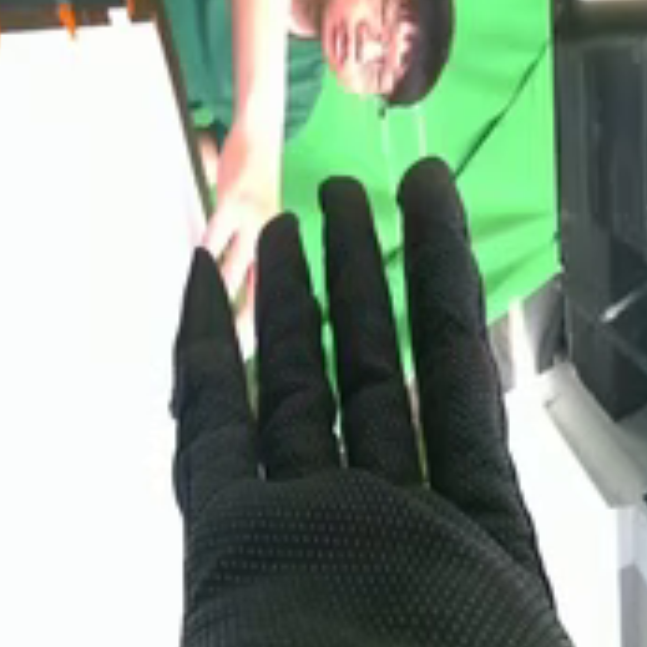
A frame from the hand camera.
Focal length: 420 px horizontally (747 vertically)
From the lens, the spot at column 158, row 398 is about 0.304 meters away.
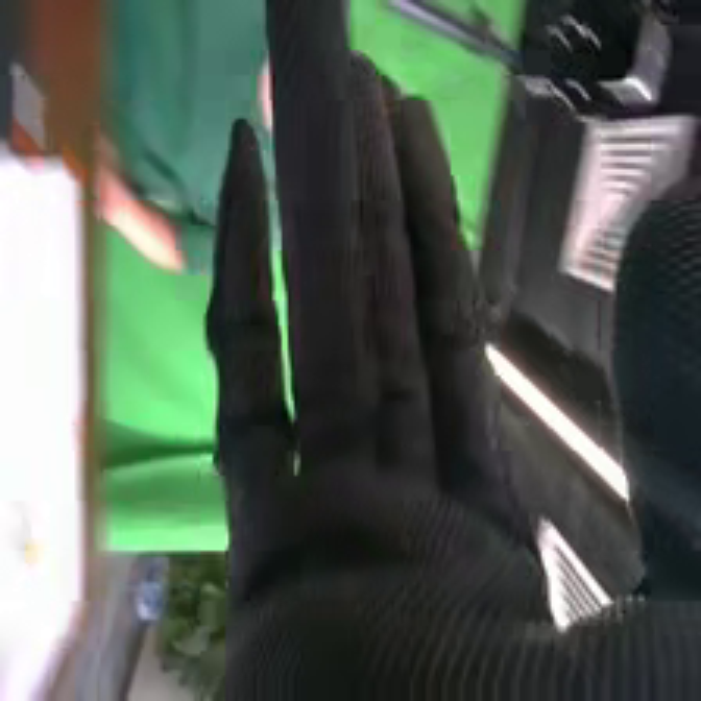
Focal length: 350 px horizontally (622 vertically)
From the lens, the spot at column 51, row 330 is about 0.322 meters away.
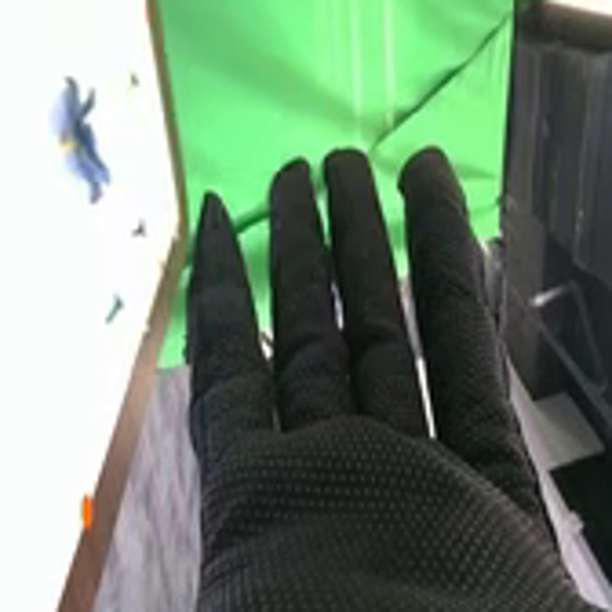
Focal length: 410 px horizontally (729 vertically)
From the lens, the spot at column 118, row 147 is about 0.360 meters away.
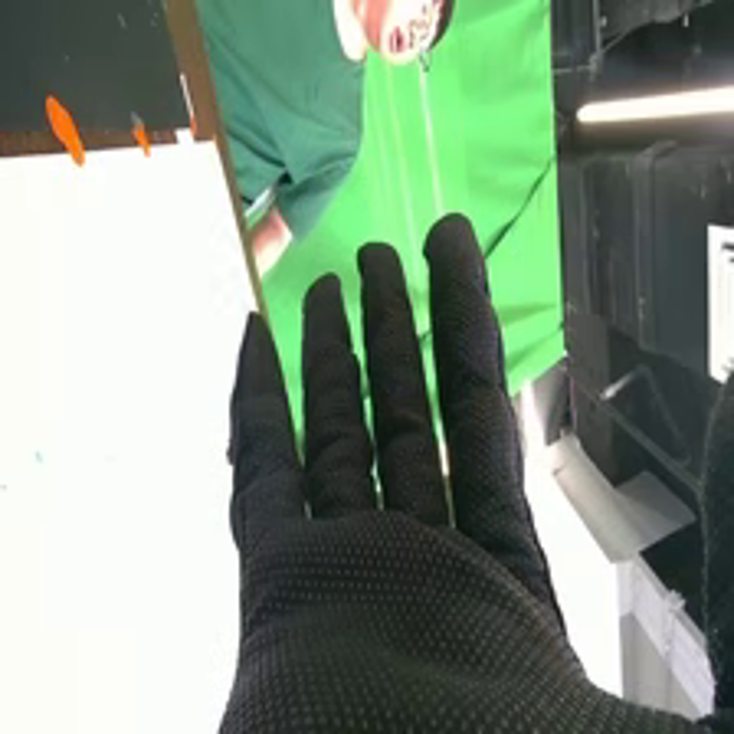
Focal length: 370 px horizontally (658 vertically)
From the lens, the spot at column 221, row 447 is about 0.310 meters away.
